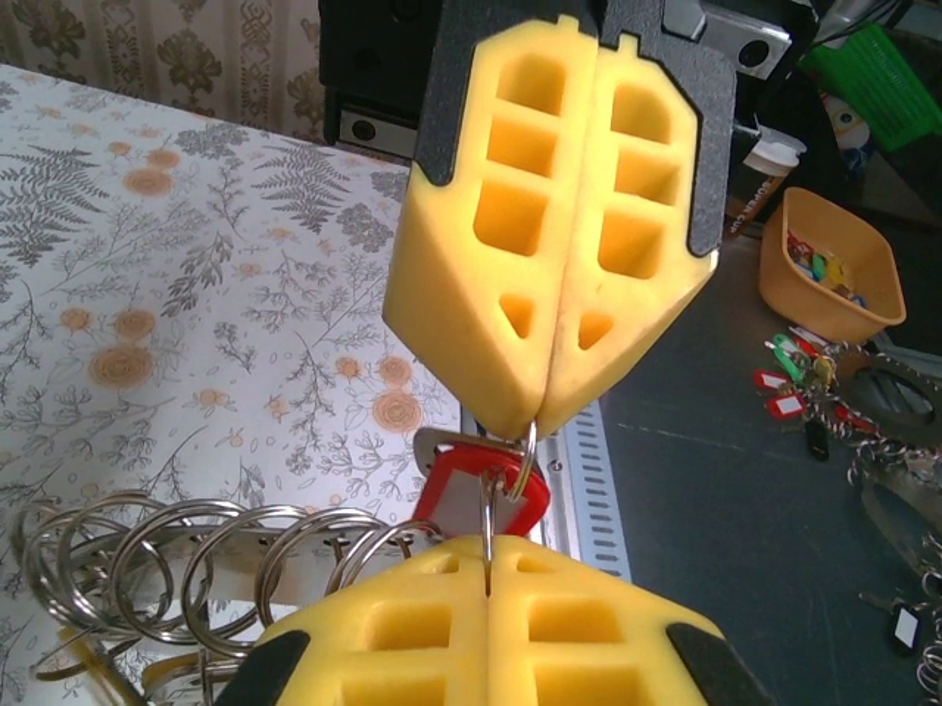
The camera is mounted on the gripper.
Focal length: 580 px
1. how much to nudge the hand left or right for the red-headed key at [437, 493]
Left by 7 mm
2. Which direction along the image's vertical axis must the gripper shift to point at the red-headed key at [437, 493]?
Up
